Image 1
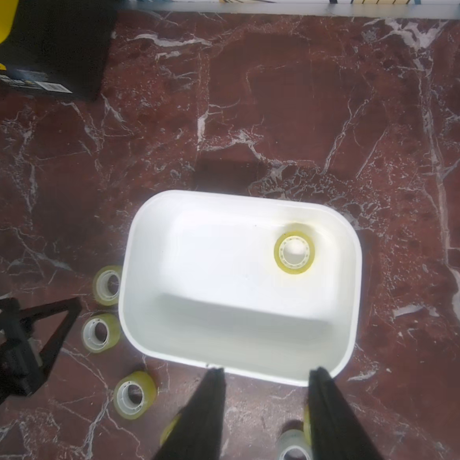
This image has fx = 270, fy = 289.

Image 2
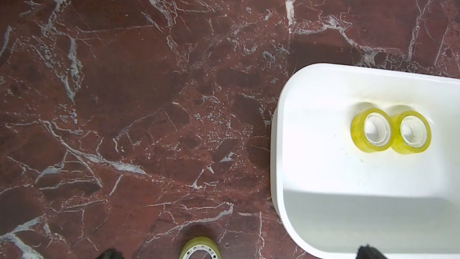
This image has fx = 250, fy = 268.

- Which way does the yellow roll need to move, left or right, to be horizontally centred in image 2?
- left
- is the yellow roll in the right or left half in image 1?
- left
